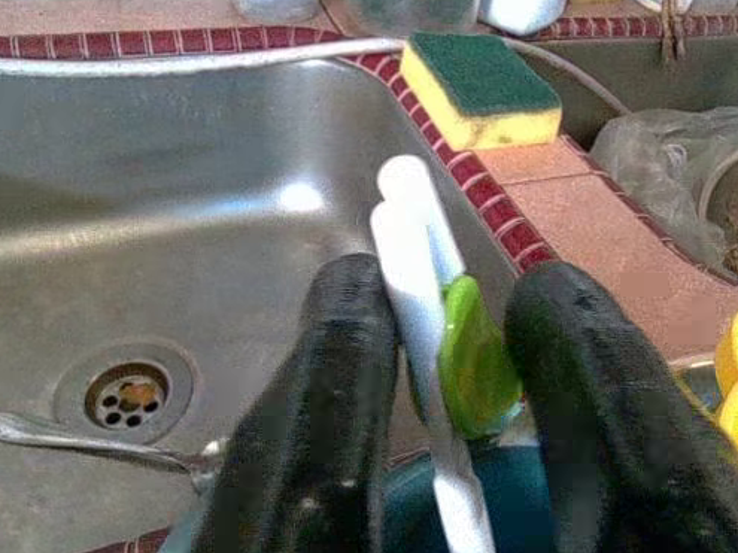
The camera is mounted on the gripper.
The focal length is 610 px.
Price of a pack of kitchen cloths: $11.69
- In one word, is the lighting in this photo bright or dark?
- Bright
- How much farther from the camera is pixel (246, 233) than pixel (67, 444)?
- 127 mm.
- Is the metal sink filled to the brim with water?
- No, it isn't
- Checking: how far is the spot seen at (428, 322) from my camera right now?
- Close to 88 mm.
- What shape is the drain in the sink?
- The drain is round.
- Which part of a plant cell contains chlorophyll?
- The chloroplast
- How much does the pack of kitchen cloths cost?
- $11.69
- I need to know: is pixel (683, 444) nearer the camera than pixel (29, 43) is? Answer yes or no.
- Yes
